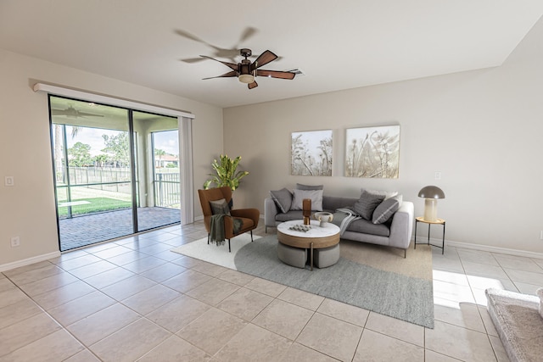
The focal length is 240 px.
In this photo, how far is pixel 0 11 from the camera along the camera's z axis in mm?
2301

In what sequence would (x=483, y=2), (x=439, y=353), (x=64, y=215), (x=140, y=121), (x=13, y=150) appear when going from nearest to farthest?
(x=439, y=353) < (x=483, y=2) < (x=13, y=150) < (x=64, y=215) < (x=140, y=121)

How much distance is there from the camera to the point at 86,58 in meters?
3.34

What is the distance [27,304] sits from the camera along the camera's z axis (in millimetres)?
2418

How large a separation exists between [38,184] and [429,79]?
6.19m

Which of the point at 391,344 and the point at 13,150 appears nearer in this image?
the point at 391,344

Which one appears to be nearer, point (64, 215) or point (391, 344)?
point (391, 344)

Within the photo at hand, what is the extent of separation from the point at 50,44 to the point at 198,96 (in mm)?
2580

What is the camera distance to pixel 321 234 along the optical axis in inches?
125

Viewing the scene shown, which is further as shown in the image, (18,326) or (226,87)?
(226,87)

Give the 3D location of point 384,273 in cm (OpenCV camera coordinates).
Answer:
(143, 117, 307)

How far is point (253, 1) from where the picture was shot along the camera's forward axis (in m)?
2.14

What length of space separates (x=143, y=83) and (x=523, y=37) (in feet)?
17.9

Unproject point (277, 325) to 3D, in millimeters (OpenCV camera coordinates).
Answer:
(48, 1258, 2117)

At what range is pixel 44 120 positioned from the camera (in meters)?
3.47

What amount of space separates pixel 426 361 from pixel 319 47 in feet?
10.7

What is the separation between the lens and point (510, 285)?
2756 mm

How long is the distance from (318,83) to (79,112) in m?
4.08

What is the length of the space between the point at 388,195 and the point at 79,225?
5702 millimetres

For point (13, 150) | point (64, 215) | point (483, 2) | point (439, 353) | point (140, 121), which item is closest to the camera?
point (439, 353)

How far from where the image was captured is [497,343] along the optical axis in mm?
1884

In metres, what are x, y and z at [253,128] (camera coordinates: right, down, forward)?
(-0.44, -1.28, 5.92)

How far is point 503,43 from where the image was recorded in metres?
2.89
